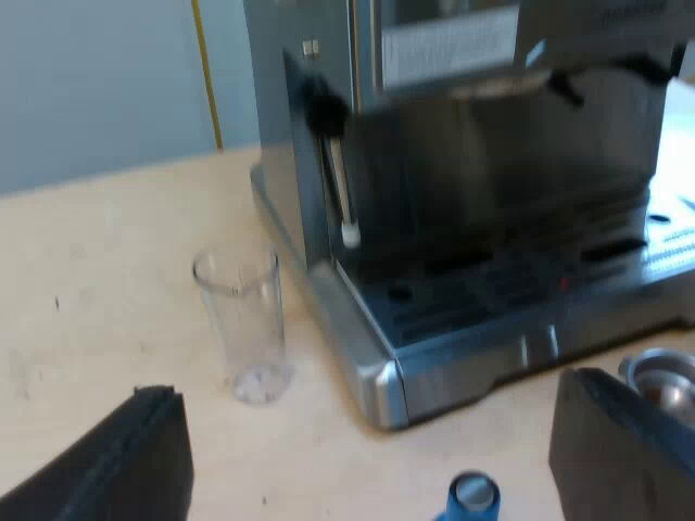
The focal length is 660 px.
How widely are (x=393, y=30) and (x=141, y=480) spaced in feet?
0.806

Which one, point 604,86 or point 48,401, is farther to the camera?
point 604,86

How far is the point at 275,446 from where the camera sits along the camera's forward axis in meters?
0.432

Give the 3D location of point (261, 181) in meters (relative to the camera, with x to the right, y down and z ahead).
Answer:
(-0.086, -0.086, 0.597)

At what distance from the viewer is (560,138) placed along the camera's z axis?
1.688ft

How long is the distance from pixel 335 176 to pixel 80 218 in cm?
33.5

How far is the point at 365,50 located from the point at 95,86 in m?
0.603

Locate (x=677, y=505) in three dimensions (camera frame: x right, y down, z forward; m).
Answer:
(0.038, 0.027, 0.079)

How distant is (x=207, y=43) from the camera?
81.2 cm

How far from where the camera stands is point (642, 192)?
550 millimetres

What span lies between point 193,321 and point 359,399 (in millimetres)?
175

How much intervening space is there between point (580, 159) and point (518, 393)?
20.3 cm

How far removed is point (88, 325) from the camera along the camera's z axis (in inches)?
20.97

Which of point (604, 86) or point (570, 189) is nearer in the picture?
point (604, 86)

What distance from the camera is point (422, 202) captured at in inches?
19.61

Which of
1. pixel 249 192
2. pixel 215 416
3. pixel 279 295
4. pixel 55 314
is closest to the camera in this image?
pixel 279 295

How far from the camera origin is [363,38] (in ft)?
0.960

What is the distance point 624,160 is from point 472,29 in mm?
301

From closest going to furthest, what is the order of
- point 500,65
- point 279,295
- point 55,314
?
point 500,65
point 279,295
point 55,314

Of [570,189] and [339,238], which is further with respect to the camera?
[570,189]

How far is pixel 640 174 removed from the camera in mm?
569

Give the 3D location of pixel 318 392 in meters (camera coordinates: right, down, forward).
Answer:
(-0.027, 0.082, 0.467)

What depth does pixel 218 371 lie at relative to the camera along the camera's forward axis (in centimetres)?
48.7
